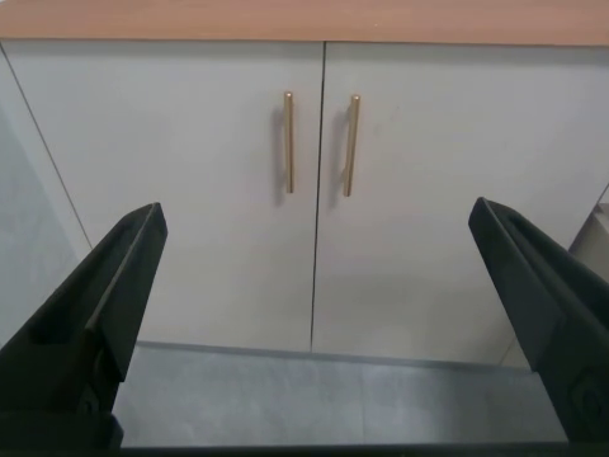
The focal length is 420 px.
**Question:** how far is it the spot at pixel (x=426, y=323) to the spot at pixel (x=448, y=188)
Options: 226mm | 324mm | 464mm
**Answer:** 324mm

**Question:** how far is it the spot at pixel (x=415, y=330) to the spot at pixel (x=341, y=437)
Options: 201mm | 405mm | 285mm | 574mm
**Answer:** 285mm

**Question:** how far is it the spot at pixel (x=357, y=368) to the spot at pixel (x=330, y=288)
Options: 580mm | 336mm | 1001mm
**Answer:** 336mm

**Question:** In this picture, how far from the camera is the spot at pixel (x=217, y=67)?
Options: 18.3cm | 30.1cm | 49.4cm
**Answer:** 49.4cm

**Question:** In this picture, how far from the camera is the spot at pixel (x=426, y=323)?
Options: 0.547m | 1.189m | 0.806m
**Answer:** 0.806m

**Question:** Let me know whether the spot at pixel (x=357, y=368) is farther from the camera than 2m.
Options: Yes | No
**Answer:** No

